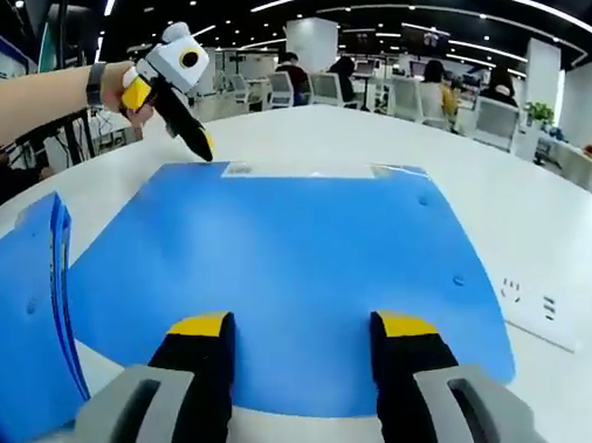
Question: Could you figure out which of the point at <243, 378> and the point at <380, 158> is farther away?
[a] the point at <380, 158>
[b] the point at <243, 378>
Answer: a

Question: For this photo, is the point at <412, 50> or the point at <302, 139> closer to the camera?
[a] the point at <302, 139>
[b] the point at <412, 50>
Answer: a

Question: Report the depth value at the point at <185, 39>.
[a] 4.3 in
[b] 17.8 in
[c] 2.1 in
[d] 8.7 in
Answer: d

